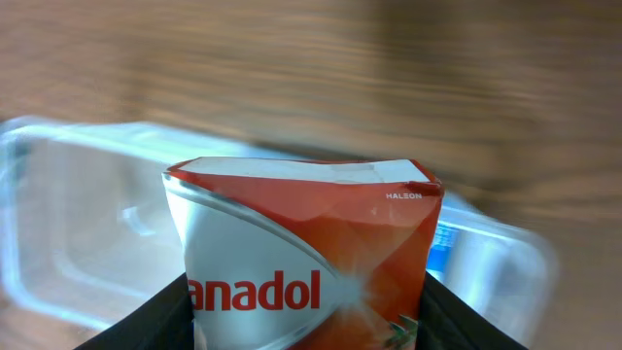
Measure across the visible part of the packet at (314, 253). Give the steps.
Actual span ≈ 5.7 cm
Edges: (185, 253), (428, 253)
Apparent span = 428 - 185 = 243 px
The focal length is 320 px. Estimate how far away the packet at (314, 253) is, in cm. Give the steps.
Distance = focal length * actual span / apparent span = 320 * 5.7 / 243 = 7.5 cm
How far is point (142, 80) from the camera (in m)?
0.265
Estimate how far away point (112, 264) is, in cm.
31.8
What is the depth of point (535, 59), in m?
0.221
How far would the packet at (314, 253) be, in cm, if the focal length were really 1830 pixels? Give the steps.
Distance = focal length * actual span / apparent span = 1830 * 5.7 / 243 = 42.9 cm
